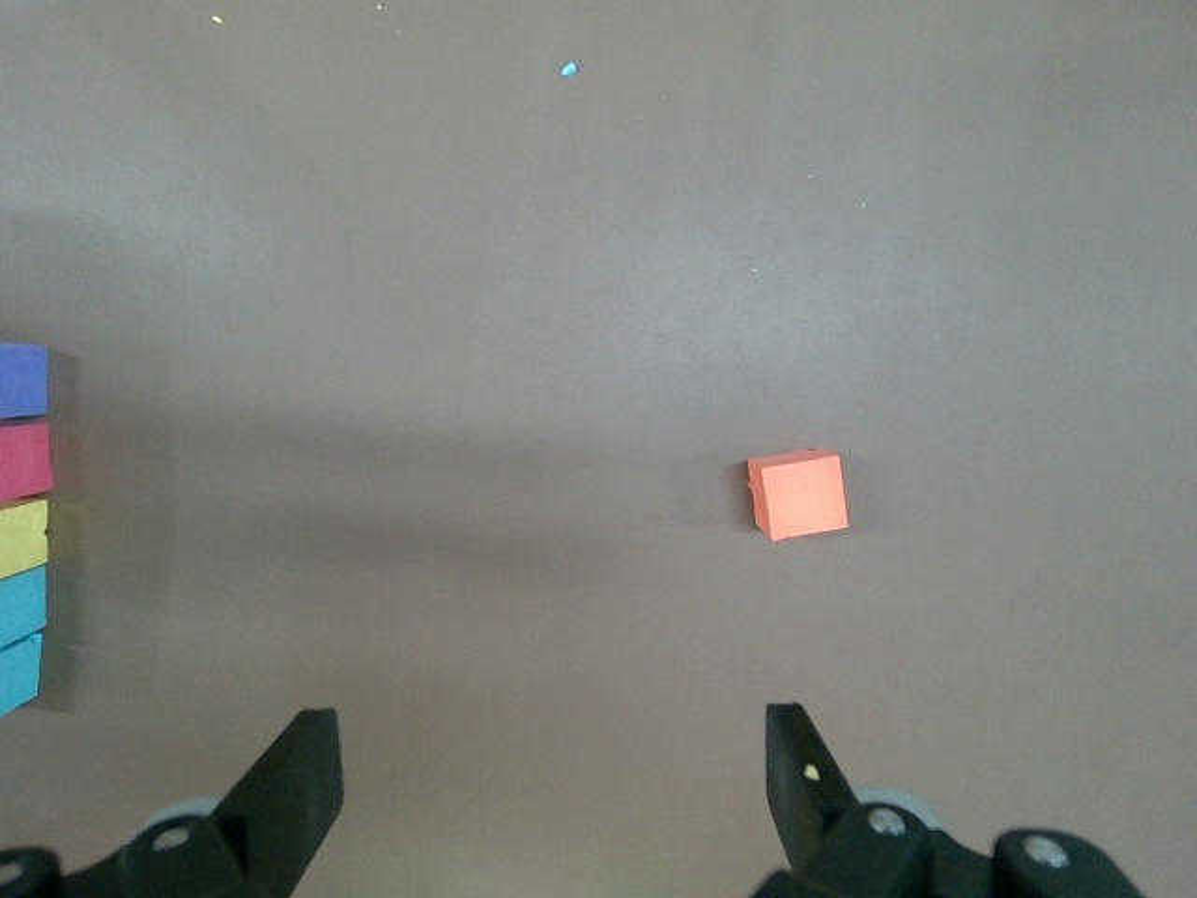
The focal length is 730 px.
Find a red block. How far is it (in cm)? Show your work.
Pixel: (27, 476)
Edges: (26, 425), (26, 496)
Apparent size = 496 - 425 = 71 px
True size ~ 6.1 cm
Distance = focal length * true size / apparent size = 730 * 6.1 / 71 = 62.7 cm
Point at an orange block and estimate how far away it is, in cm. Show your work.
Pixel: (795, 487)
Edges: (792, 454), (805, 533)
Apparent size = sqrt((805 - 792)**2 + (533 - 454)**2) = 80 px
True size ~ 6.3 cm
Distance = focal length * true size / apparent size = 730 * 6.3 / 80 = 57.5 cm
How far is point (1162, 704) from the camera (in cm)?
63.9
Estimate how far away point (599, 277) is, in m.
0.603
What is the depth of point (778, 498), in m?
0.565
